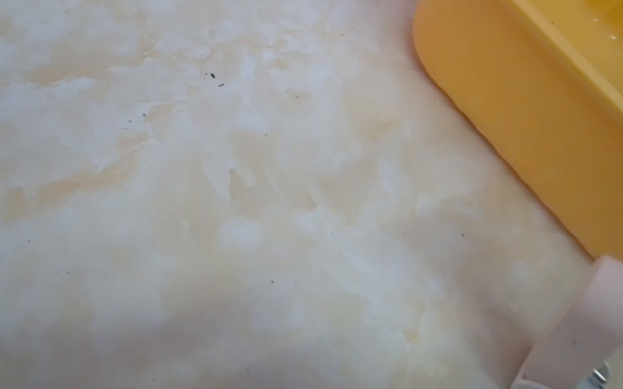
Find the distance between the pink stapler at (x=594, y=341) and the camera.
12.9 centimetres

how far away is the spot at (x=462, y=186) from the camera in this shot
21.0 centimetres

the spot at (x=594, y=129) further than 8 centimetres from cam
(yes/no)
yes

